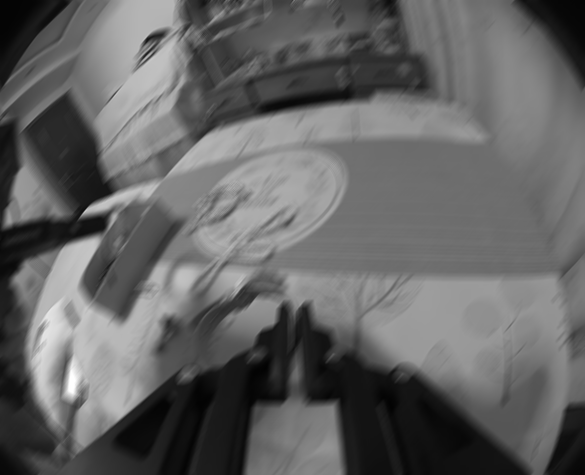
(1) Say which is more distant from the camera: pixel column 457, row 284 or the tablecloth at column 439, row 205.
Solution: tablecloth at column 439, row 205
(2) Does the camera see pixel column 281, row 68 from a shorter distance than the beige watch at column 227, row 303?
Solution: No
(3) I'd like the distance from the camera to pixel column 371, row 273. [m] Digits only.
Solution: 0.168
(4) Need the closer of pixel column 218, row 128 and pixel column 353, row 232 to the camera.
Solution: pixel column 353, row 232
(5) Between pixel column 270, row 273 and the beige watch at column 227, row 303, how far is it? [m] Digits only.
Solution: 0.064
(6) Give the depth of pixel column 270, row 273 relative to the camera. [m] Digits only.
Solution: 0.198
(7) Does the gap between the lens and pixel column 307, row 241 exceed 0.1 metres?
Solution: Yes
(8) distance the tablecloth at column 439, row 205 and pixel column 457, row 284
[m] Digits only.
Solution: 0.087
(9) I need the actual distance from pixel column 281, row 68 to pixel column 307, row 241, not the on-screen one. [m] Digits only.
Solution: 1.042
